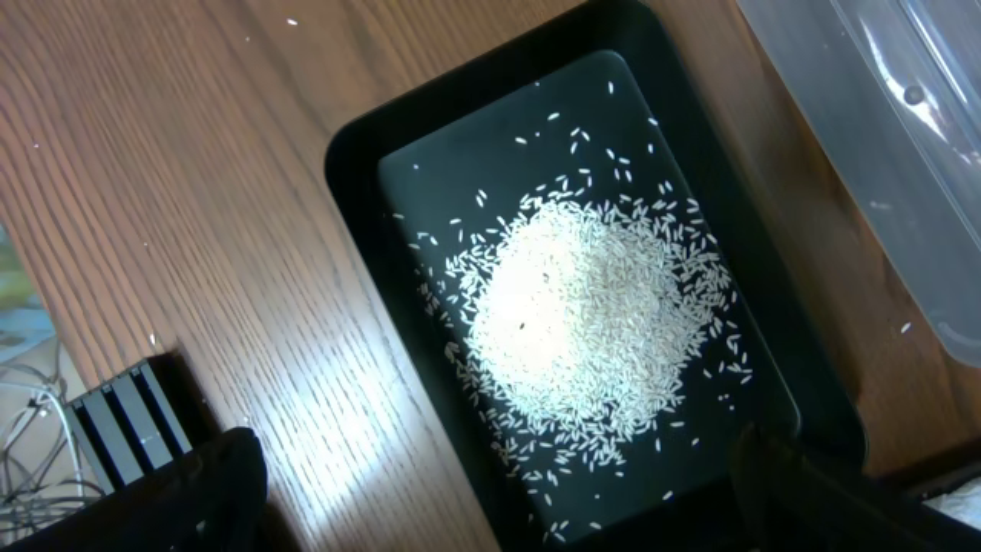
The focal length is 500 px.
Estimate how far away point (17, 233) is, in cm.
30.7
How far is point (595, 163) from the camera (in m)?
0.282
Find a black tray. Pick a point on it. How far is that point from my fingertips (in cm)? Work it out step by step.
Where the fingertips would meet: pixel (489, 453), depth ~ 9.5 cm
Black tray: pixel (406, 169), depth ~ 28.9 cm
Ahead = object depth - fingertip depth = 28.9 - 9.5 = 19.4 cm
Right of the fingertips ~ -5.0 cm
Down from the fingertips ~ -9.6 cm
Total distance = sqrt(ahead**2 + right**2 + down**2) = sqrt(19.4**2 + (-5.0)**2 + (-9.6)**2) = 22.2 cm
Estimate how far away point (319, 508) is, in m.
0.294
